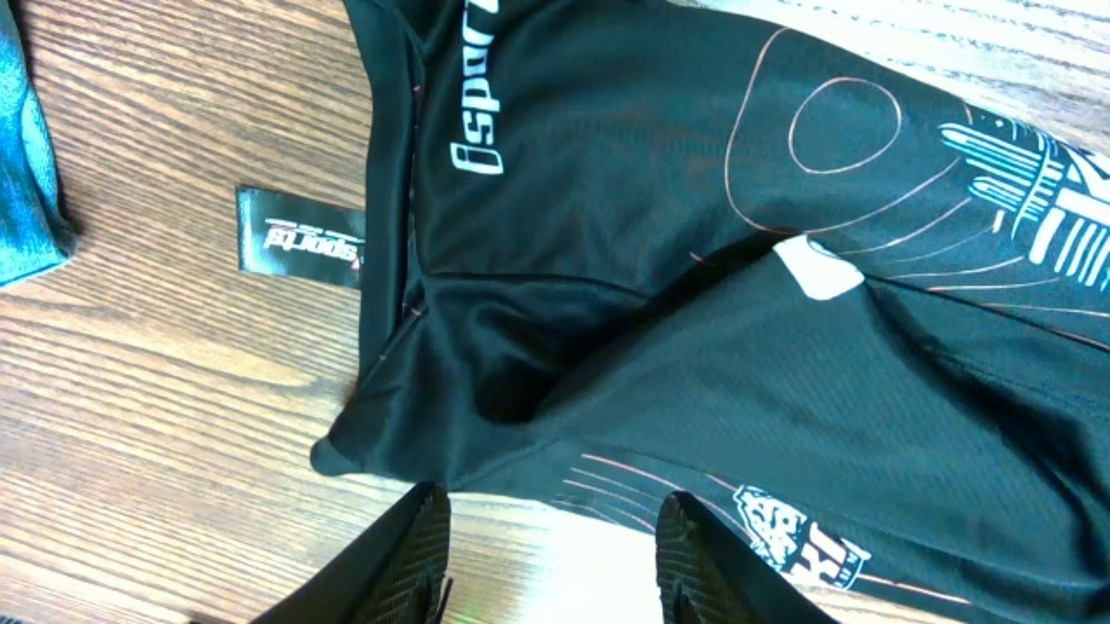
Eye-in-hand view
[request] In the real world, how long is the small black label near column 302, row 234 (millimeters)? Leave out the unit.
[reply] 44
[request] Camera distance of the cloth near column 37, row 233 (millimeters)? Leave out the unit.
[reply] 181
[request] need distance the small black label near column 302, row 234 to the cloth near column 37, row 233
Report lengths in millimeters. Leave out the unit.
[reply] 83
